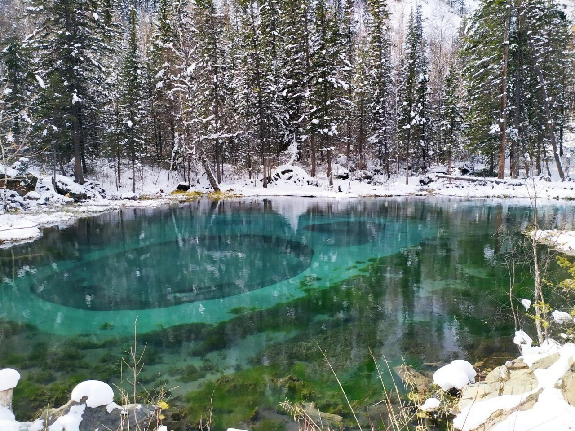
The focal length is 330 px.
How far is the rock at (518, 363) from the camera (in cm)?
423.8
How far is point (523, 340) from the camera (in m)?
4.832
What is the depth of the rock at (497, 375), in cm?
415.6
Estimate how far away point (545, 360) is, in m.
3.758
